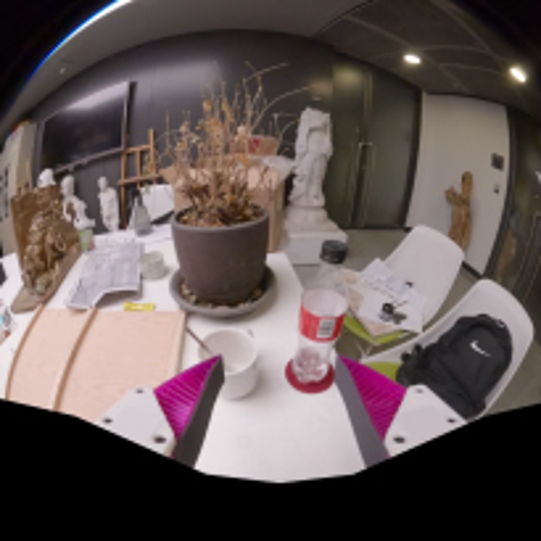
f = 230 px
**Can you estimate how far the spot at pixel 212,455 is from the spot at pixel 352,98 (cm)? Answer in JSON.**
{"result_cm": 342.7}

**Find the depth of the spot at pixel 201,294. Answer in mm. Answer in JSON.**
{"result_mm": 504}

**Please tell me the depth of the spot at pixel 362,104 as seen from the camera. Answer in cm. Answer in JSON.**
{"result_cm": 230.3}

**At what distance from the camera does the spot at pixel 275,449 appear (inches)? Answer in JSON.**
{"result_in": 10.0}

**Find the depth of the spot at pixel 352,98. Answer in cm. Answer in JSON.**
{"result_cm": 225.0}

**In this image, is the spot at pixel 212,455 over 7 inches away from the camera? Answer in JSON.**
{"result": true}

